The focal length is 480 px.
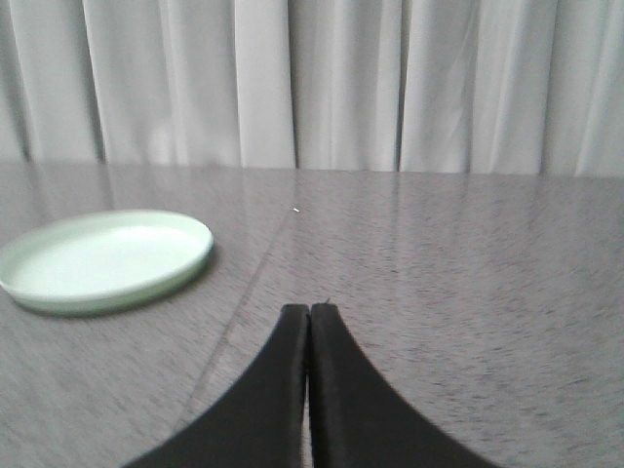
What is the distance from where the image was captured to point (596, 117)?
0.689 m

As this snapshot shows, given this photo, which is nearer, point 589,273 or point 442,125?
point 589,273

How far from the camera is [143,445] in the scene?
0.739 ft

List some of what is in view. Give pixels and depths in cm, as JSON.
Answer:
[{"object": "plate", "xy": [105, 257], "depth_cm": 42.9}]

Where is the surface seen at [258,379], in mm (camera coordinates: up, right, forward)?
(-27, -9, 81)

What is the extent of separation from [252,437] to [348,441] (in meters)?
0.013

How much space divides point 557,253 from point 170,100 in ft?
1.969

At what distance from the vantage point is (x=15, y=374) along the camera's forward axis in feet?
0.906

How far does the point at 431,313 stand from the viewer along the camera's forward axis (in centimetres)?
34.1

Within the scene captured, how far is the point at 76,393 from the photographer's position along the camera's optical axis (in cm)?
26.0

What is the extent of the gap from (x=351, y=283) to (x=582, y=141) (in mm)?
512

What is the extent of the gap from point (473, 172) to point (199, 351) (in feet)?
1.829

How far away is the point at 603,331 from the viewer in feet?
1.052

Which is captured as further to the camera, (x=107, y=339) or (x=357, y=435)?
(x=107, y=339)

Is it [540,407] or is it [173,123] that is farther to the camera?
[173,123]

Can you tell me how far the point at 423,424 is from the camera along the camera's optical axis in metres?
0.069

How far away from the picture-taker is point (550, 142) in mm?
717

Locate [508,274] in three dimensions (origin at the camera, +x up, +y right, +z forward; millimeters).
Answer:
(-48, 163, 399)
